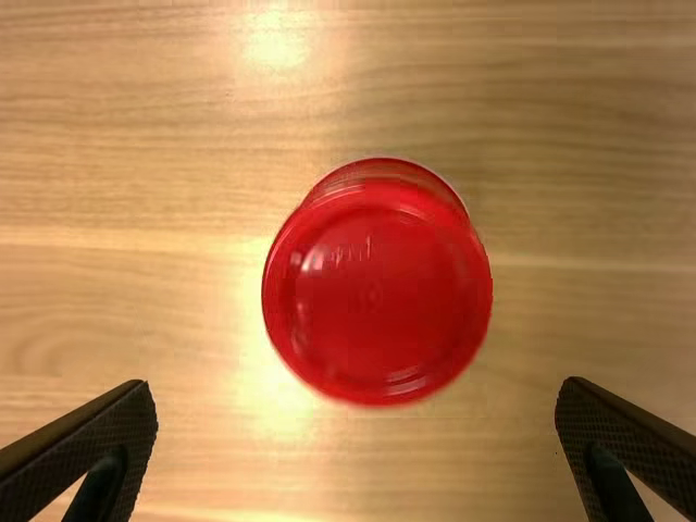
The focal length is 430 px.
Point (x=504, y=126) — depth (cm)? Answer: Approx. 20.7 centimeters
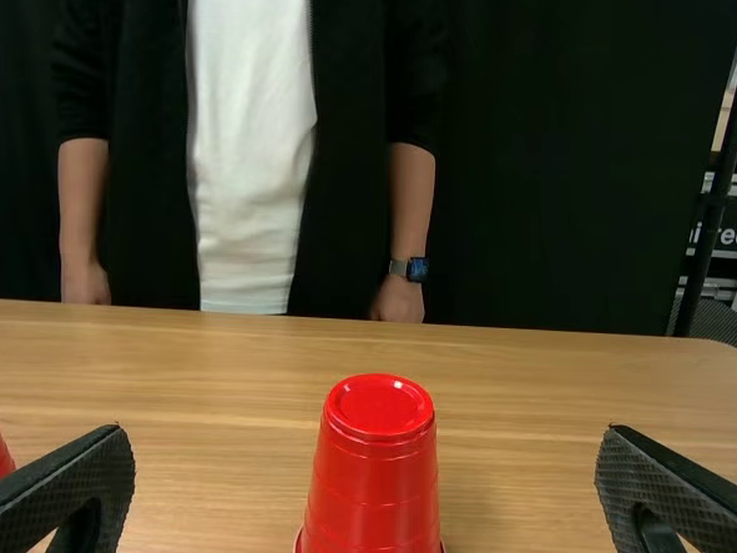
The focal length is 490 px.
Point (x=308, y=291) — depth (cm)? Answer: Approx. 69.3 centimeters
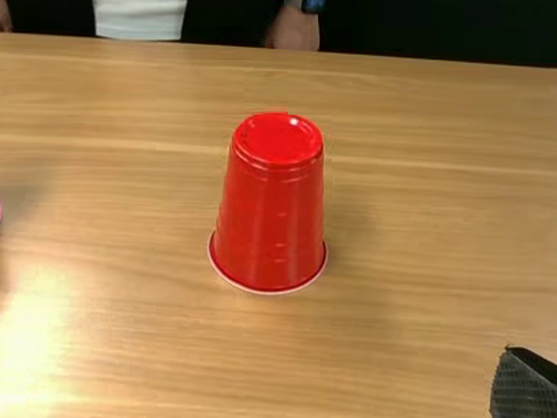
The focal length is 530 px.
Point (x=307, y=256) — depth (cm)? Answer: Approx. 40.8 centimeters
